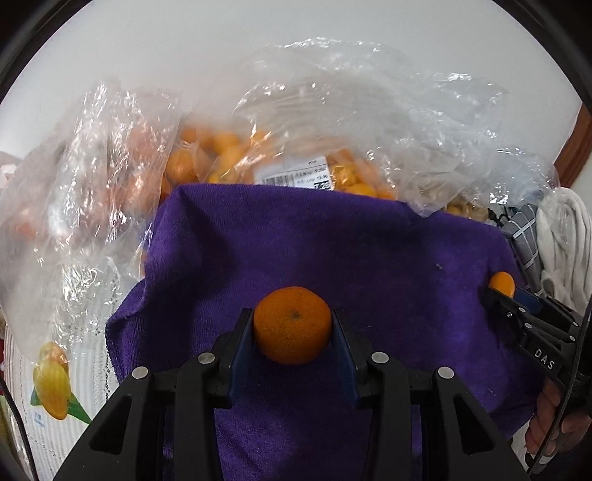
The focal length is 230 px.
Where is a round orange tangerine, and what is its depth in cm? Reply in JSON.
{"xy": [292, 324], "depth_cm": 10.1}
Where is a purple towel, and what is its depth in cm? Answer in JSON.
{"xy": [333, 252], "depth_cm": 16.3}
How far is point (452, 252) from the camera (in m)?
0.18
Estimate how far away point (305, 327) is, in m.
0.10
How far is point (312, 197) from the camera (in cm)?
14.9
